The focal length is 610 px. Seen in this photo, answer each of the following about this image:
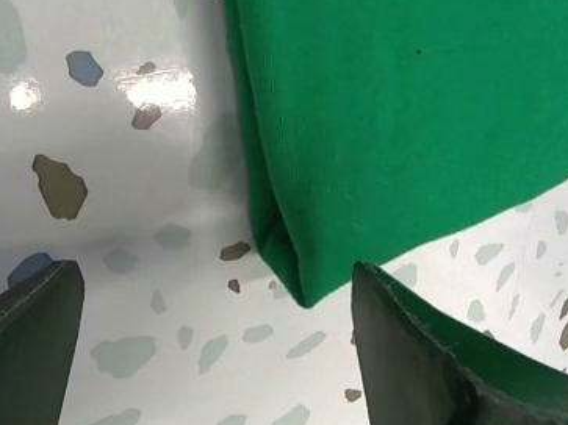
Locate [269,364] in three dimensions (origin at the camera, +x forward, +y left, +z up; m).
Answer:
(0.216, 0.005, -0.053)

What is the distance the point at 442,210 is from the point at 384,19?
6.7 centimetres

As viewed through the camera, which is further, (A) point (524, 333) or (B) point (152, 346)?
(A) point (524, 333)

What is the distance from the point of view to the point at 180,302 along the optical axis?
0.18m

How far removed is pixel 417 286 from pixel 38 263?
147 millimetres

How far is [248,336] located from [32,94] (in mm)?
108

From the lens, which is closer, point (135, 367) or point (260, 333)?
point (135, 367)

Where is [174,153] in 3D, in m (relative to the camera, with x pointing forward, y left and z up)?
(0.164, 0.030, 0.016)

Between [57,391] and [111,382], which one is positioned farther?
[111,382]

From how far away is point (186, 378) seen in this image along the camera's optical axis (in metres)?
0.20

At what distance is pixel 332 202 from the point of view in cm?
17.1

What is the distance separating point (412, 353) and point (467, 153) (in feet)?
0.37

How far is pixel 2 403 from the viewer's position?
9.7 cm

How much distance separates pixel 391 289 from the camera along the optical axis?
123 mm

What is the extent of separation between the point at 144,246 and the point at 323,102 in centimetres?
6.3

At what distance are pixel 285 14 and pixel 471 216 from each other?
4.02 inches

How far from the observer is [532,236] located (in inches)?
10.90

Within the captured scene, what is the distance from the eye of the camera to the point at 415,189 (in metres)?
0.19

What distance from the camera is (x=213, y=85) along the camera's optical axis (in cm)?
16.2

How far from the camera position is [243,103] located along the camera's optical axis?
16.9 cm

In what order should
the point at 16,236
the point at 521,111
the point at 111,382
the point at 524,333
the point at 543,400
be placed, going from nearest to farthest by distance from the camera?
the point at 543,400, the point at 16,236, the point at 111,382, the point at 521,111, the point at 524,333

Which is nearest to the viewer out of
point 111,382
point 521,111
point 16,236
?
point 16,236

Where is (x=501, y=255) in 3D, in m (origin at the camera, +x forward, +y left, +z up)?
(0.269, -0.093, -0.018)
